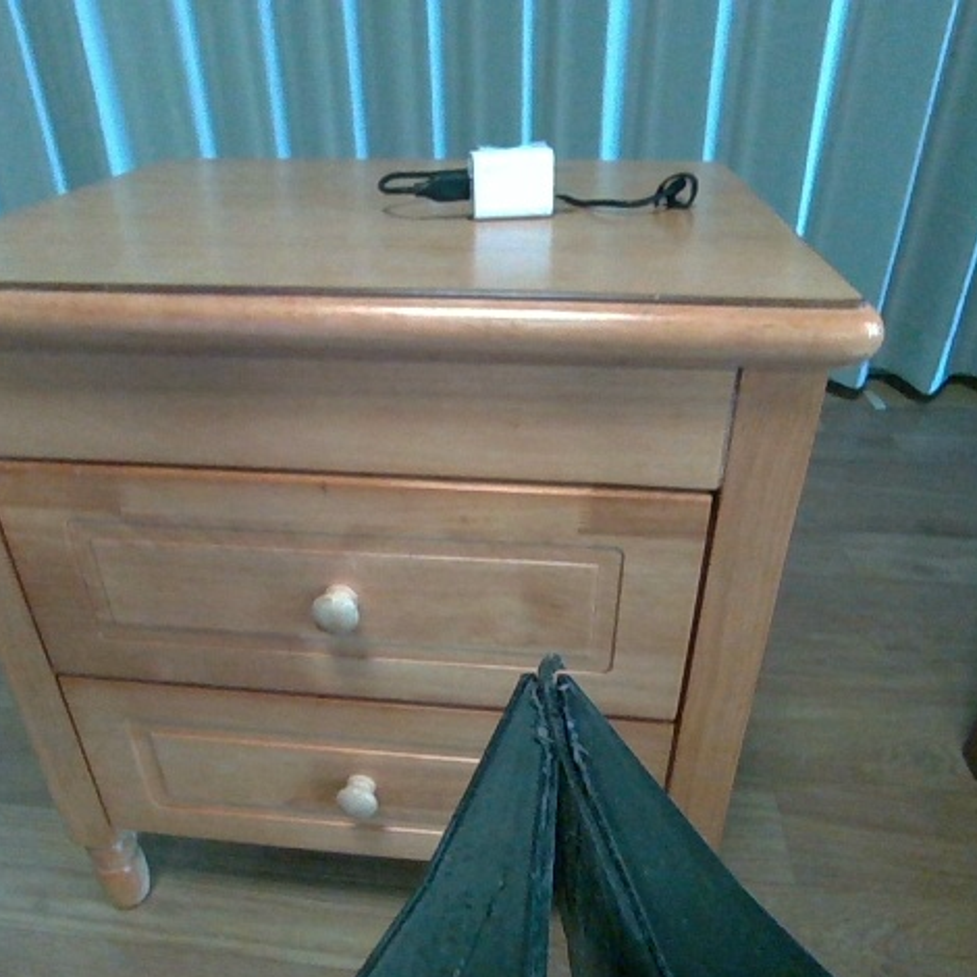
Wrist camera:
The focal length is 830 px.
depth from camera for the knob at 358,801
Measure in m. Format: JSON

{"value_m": 0.510}

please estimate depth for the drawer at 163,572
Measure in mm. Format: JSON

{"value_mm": 450}

